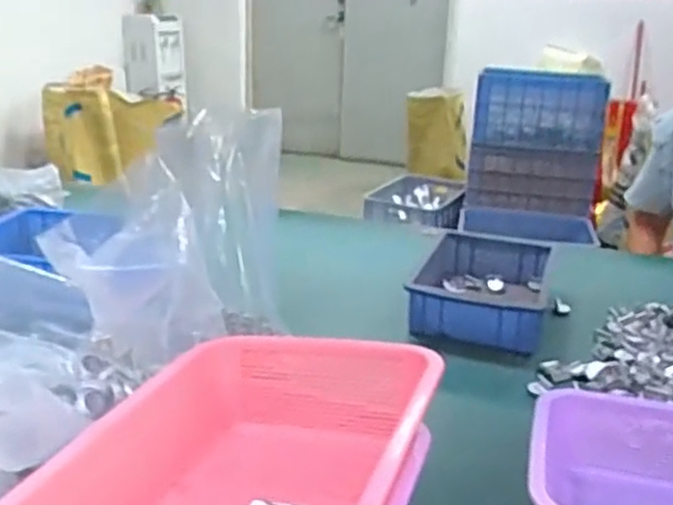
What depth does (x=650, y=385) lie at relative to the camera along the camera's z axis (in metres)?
0.75

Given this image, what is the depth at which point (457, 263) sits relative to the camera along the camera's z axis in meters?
1.06

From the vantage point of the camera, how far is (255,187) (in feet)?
2.59

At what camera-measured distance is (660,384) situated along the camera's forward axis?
0.76 meters

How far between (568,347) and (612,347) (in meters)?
0.05

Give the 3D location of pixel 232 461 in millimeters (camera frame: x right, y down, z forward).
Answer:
(-83, 168, 572)

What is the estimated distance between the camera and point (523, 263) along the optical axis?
1.02 metres

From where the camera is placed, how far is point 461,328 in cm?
86.1

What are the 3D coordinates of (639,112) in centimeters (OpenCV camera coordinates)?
(104.7, -48.5, 246.0)

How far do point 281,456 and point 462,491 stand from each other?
17.3 cm

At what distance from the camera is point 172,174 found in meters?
0.71

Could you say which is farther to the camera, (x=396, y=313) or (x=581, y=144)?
(x=581, y=144)

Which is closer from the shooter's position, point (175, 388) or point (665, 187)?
point (175, 388)

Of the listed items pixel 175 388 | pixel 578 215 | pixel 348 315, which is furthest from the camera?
pixel 578 215

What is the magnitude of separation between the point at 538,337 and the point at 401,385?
371 mm

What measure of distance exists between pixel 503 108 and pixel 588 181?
1.306 feet

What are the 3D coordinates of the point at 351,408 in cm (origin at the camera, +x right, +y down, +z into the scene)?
(1.2, 12.9, 59.0)

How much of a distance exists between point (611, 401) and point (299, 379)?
0.992 feet

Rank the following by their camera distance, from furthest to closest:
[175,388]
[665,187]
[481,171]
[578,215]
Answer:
[481,171] > [578,215] > [665,187] > [175,388]

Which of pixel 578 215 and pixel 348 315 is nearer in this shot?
pixel 348 315

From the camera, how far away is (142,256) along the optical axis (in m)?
0.59

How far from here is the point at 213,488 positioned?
543 millimetres

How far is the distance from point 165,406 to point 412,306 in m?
0.41
